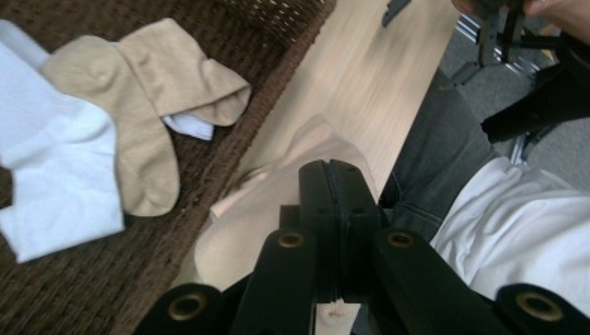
Given the white sock at pixel (48,173) and pixel (209,8), return the one closer to the camera.

white sock at pixel (48,173)

depth from camera for pixel (0,259)
Report lengths in inches. Digits only.

10.5

Along the viewing direction, how far away is pixel (152,175)? Report lengths in inches. Digits only.

11.8

Who is nearer to the camera, pixel (506,132) or pixel (433,17)?

pixel (433,17)

